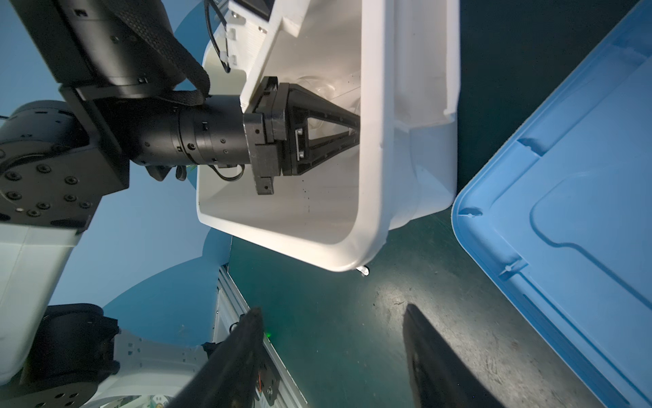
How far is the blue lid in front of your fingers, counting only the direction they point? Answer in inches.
3.5 inches.
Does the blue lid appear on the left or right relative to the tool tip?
Right.
